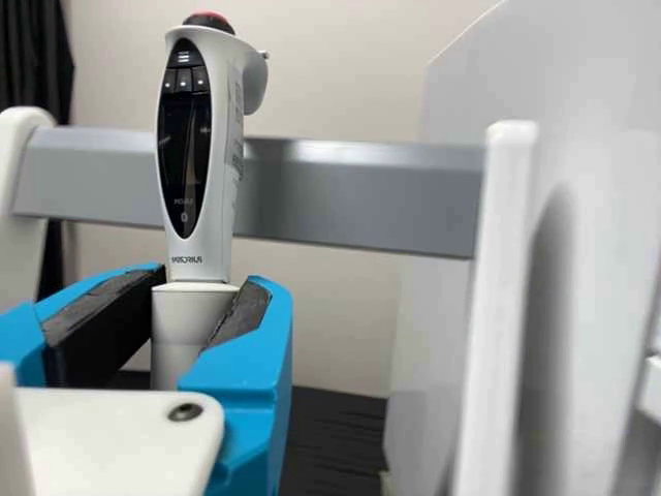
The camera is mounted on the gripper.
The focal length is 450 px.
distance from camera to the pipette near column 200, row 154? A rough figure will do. About 132 mm from the camera.
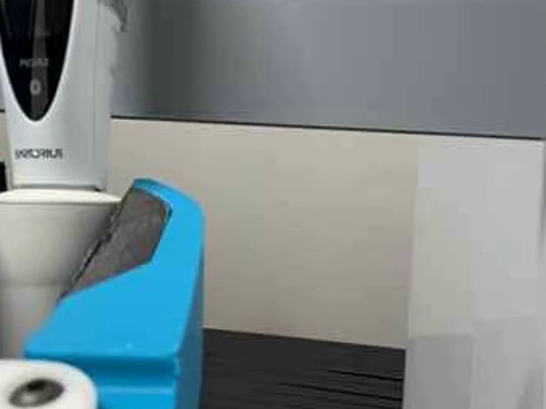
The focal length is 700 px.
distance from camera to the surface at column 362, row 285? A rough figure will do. About 888 mm from the camera.
